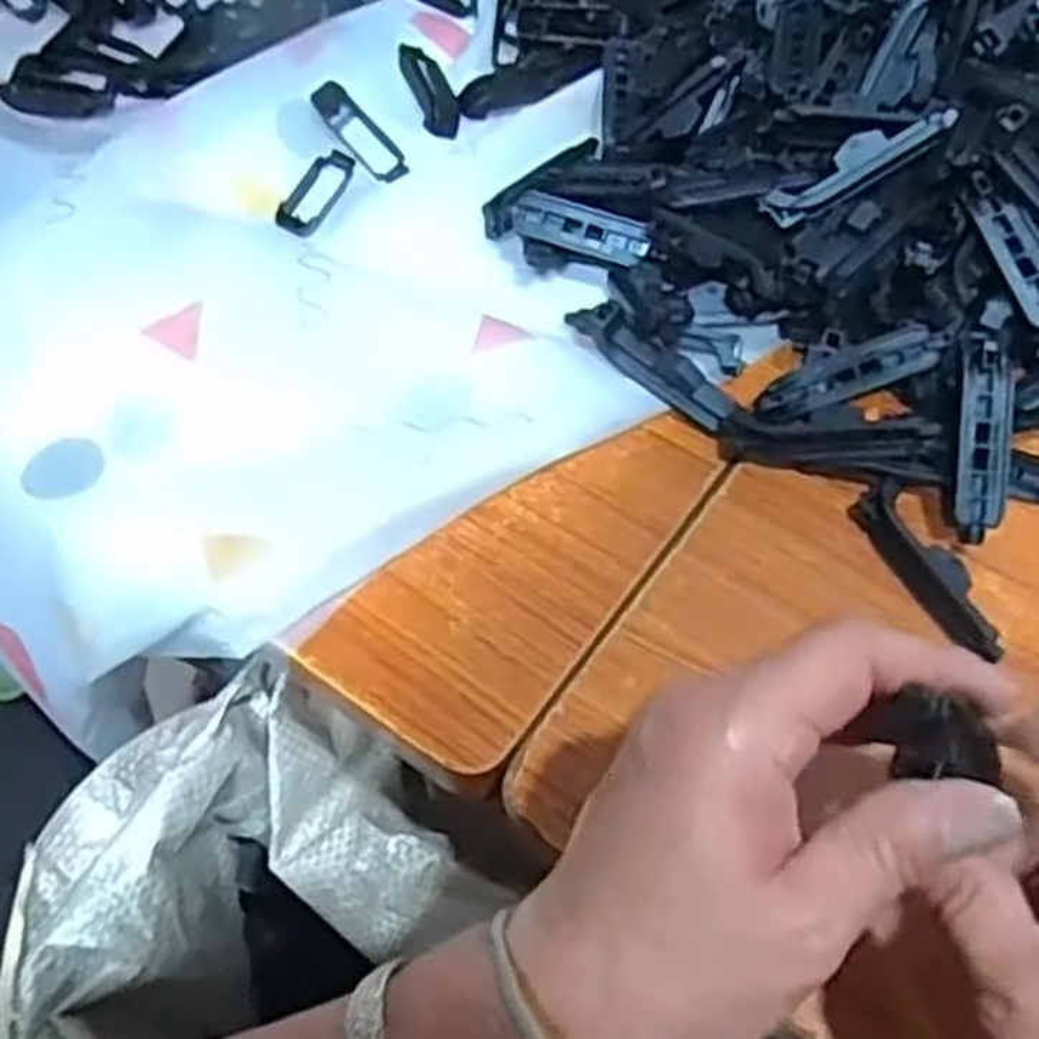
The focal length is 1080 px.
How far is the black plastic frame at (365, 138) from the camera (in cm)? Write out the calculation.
Endpoints: (318, 89), (399, 177)
Physical size ≈ 5.6 cm
Size in the image = √((399 - 318)² + (177 - 89)²) = 120 px
Depth = focal length · physical size / size in the image = 1080 · 5.6 / 120 = 50.4 cm
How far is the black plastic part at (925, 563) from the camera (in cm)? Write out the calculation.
Endpoints: (865, 490), (1001, 658)
Physical size ≈ 7.9 cm
Size in the image = √((1001 - 865)² + (658 - 490)²) = 216 px
Depth = focal length · physical size / size in the image = 1080 · 7.9 / 216 = 39.5 cm
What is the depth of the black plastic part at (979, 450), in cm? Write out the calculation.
Endpoints: (989, 334), (975, 545)
Physical size ≈ 7.8 cm
Size in the image = √((989 - 975)² + (545 - 334)²) = 211 px
Depth = focal length · physical size / size in the image = 1080 · 7.8 / 211 = 39.9 cm
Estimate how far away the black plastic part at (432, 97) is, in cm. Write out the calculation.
Endpoints: (410, 45), (451, 139)
Physical size ≈ 4.9 cm
Size in the image = √((451 - 410)² + (139 - 45)²) = 103 px
Depth = focal length · physical size / size in the image = 1080 · 4.9 / 103 = 51.4 cm
